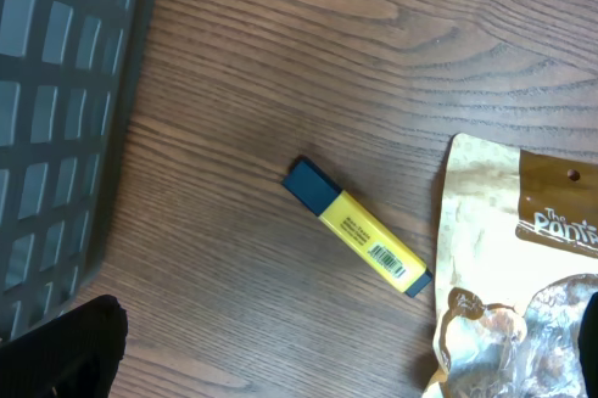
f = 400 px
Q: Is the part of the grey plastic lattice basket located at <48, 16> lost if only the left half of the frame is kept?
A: no
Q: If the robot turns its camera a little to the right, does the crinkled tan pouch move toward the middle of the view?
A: yes
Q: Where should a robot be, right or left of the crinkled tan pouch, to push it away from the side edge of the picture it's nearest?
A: right
